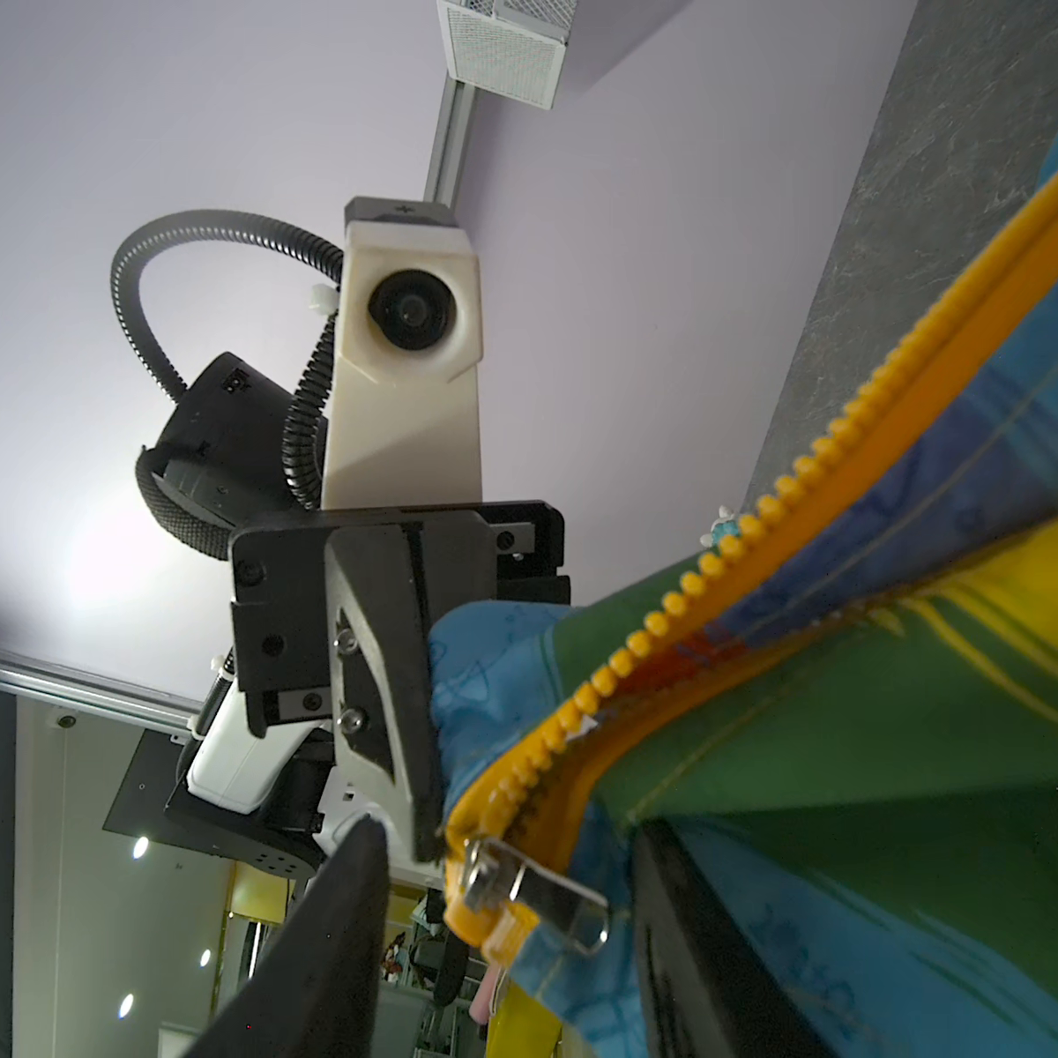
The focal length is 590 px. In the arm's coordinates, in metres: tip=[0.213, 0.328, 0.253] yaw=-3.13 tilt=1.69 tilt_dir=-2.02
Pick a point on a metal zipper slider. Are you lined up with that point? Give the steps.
Metal zipper slider: pixel (501, 875)
Going straight down, the gripper lands at: (499, 850)
Gap right in the image: about -0.001 m
Gap up in the image: about -0.004 m
Image right, in the arm's axes = (cos(yaw), sin(yaw)) = (cos(-3.13), sin(-3.13)) = (-1.000, -0.012)
Image up, in the arm's axes = (-sin(yaw), cos(yaw)) = (0.012, -1.000)
Move = gap right * image right + gap up * image up = -0.001 * (-1.000, -0.012) + (-0.004) * (0.012, -1.000) = (0.001, 0.004) m
New position = tip + move = (0.213, 0.328) + (0.001, 0.004) = (0.214, 0.332) m
Distance to move = sqrt(0.001^2 + 0.004^2) = 0.004 m
Lined up (within 0.02 m)? 0.004 < 0.02, so yes
